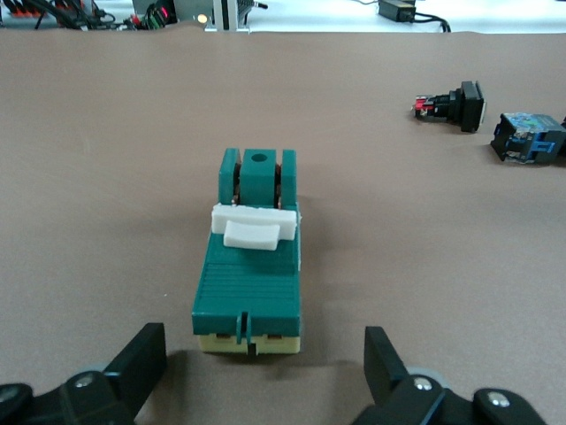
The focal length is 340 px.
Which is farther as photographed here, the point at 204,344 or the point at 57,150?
the point at 57,150

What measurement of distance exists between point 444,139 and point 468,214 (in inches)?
4.39

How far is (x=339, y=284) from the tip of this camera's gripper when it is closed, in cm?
5.0

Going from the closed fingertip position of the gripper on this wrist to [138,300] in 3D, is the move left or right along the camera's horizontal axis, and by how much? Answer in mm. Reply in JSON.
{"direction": "left", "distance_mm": 64}

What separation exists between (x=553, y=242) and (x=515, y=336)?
8.5 cm

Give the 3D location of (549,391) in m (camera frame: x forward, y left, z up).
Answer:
(0.140, -0.108, -0.072)

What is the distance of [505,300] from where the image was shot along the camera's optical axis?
17.5 cm

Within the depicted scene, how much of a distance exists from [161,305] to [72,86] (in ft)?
1.189

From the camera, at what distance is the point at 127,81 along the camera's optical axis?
0.419 m

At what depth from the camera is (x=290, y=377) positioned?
0.472ft

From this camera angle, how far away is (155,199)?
0.782ft

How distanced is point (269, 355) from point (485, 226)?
0.534 feet

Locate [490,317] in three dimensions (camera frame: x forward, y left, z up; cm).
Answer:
(16.7, -10.1, -5.0)

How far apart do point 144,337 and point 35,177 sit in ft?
0.646

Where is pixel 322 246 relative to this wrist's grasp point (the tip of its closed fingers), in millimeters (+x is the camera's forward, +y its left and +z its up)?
(40, -32, 44)

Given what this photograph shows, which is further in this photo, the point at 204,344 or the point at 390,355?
the point at 204,344

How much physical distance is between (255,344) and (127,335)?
60 mm

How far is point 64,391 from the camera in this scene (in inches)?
3.98

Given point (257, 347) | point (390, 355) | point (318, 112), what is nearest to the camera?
point (390, 355)

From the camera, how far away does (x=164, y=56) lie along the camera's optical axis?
50.3 centimetres

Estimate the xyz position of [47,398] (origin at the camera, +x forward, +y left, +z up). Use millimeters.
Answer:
(105, 74, -56)

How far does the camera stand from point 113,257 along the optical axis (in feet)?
0.643

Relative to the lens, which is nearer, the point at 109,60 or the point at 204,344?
the point at 204,344

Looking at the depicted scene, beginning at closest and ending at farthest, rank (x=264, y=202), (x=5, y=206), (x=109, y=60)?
(x=264, y=202) < (x=5, y=206) < (x=109, y=60)

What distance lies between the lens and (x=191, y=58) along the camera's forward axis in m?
0.493

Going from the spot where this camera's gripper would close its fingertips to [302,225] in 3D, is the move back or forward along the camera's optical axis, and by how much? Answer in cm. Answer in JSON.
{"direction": "forward", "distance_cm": 5.5}

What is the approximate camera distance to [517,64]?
49.7cm
